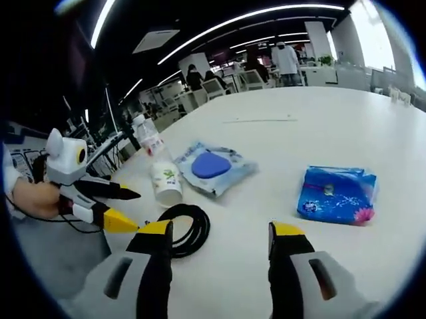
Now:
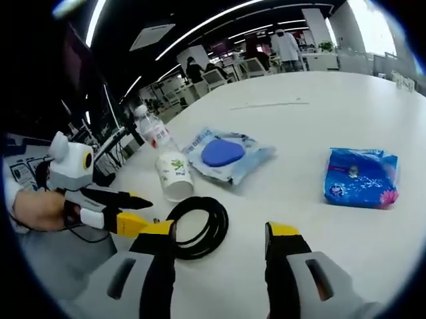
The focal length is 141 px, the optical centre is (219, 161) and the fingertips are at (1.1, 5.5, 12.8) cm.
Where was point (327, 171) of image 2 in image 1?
[302, 188]
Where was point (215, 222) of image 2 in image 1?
[198, 227]
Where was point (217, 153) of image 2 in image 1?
[206, 165]
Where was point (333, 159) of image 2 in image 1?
[308, 178]
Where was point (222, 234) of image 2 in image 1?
[203, 239]
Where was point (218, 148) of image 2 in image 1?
[207, 161]
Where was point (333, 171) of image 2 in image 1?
[308, 189]
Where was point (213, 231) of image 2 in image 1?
[195, 236]
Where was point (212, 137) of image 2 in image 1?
[203, 150]
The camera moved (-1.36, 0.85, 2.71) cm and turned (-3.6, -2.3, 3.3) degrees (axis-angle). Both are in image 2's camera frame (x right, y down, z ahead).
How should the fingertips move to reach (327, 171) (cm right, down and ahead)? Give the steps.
In image 1: (302, 188)
Lens distortion: too large to triangulate
Estimated depth ~ 14.8 cm
Right of the camera ~ 14.5 cm
Down from the camera ~ 1.3 cm
Offset = (right, down, depth) - fingertips = (14.5, 1.3, 14.8) - (1.1, 5.5, 12.8) = (13.4, -4.2, 2.0) cm
Between the fingers? no
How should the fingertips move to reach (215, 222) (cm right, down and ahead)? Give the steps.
In image 1: (198, 227)
Lens distortion: small
Without the rotation = (198, 227) rotated by (3.6, 2.3, -3.3) degrees = (208, 217)
Shift in x = 208 - 215 = -7 px, too small to triangulate
Estimated depth ~ 17.7 cm
Right of the camera ~ -0.5 cm
Down from the camera ~ 8.2 cm
Offset = (right, down, depth) - fingertips = (-0.5, 8.2, 17.7) - (1.1, 5.5, 12.8) = (-1.6, 2.7, 4.9) cm
Between the fingers? no
